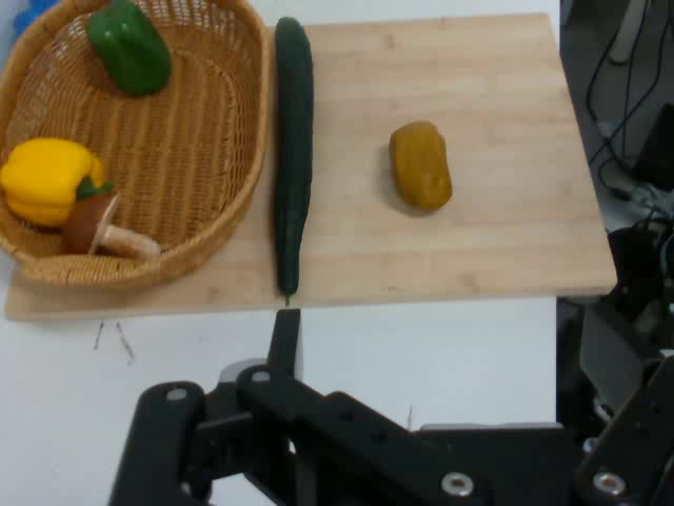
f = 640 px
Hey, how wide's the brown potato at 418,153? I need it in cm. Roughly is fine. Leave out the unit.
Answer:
5
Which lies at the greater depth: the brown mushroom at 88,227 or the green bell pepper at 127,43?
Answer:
green bell pepper
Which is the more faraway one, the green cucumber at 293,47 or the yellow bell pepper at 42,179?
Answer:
green cucumber
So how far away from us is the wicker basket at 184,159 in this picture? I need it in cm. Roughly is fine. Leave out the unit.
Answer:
66
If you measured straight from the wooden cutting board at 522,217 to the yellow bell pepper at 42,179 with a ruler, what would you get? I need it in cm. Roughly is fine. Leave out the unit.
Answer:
45
